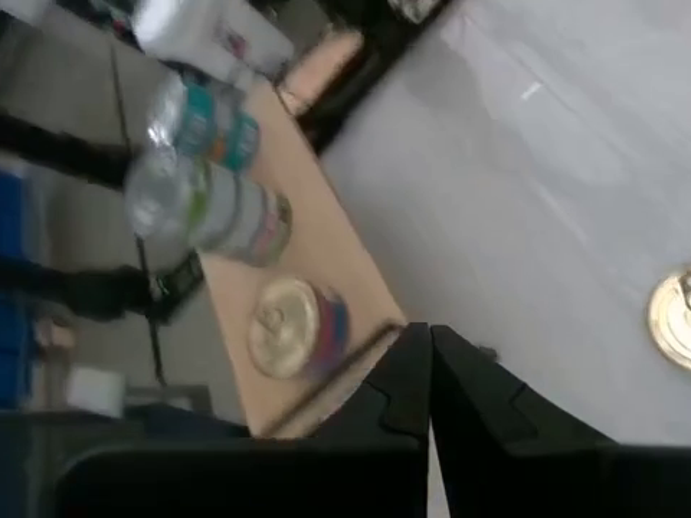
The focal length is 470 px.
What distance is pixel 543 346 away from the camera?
0.42 metres

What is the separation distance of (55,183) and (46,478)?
3714 millimetres

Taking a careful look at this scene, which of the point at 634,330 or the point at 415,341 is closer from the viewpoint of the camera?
the point at 415,341

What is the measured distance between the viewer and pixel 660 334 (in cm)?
32.5

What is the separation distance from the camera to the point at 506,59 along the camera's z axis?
531 mm

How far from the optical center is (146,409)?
1.43 meters

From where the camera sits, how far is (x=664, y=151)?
1.282ft

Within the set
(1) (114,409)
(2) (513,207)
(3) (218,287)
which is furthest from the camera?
(1) (114,409)

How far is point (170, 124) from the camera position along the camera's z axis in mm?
495

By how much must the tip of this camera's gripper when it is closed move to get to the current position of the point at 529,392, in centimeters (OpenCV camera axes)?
(0.8, 0.2, -3.7)

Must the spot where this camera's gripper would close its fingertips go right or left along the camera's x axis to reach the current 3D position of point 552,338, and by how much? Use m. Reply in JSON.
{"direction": "right", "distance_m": 0.174}

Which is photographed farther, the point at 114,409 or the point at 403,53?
the point at 114,409

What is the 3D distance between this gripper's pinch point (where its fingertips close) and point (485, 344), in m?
0.39

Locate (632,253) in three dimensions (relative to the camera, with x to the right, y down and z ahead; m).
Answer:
(0.255, -0.005, 0.390)

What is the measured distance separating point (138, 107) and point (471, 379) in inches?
153.67

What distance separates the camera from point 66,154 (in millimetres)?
592

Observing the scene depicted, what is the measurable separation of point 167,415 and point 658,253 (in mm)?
1336

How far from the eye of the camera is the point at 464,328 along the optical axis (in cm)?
48.7

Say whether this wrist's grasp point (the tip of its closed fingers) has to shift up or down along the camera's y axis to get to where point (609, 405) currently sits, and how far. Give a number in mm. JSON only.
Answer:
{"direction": "down", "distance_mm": 106}

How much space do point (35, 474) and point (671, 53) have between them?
5.050 ft

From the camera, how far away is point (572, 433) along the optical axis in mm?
57

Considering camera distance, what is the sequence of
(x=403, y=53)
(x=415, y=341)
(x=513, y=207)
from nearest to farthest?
(x=415, y=341), (x=513, y=207), (x=403, y=53)

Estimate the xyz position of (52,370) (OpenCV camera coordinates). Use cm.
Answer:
(-196.1, 75.2, 330.4)

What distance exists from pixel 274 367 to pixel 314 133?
0.42 m

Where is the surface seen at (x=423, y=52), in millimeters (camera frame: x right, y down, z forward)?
(107, -280, 624)

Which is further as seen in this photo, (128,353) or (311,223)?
(128,353)

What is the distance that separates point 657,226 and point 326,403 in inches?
12.70
